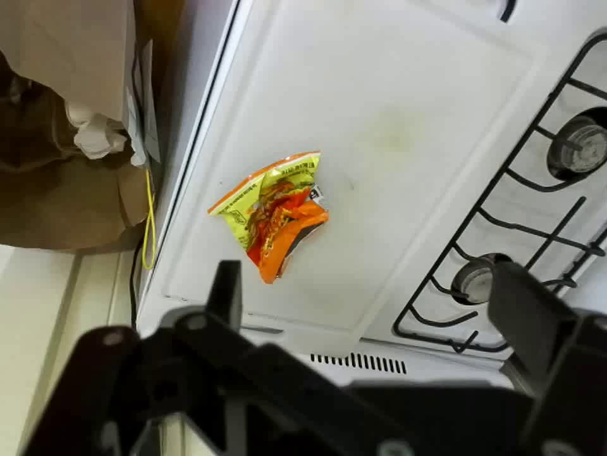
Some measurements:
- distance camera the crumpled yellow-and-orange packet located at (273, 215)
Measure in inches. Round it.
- 19 inches
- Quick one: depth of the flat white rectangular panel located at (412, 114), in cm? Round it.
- 46 centimetres
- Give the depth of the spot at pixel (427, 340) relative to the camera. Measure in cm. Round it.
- 73 centimetres
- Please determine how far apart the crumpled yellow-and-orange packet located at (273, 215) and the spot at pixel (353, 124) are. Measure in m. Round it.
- 0.12 metres
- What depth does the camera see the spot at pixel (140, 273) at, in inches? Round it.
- 28 inches
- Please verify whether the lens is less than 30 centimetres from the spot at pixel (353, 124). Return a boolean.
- false
